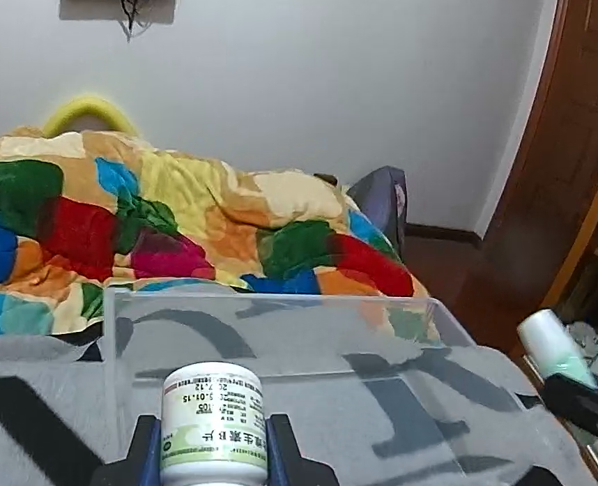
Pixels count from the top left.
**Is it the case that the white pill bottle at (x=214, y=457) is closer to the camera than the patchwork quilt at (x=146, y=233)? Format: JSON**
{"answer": true}

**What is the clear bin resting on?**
It is resting on grey fabric with a black pattern.

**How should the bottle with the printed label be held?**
gently by its sides, kept upright

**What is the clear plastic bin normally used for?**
storing or holding things

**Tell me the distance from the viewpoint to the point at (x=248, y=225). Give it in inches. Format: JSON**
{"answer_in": 33.2}

